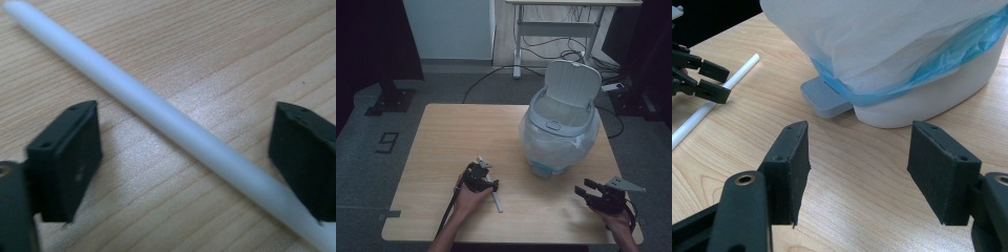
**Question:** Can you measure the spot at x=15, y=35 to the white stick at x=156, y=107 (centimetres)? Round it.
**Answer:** 8 centimetres

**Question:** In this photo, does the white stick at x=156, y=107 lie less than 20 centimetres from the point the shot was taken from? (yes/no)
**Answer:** yes

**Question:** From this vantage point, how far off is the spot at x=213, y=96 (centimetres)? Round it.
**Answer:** 11 centimetres

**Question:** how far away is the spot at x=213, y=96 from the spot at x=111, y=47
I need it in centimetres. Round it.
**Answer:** 5 centimetres

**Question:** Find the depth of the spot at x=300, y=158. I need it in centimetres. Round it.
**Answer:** 7 centimetres

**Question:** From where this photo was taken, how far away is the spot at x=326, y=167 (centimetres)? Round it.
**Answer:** 6 centimetres

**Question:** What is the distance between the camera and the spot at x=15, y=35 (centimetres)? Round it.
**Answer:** 12 centimetres

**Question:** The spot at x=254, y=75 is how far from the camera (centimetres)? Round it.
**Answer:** 12 centimetres

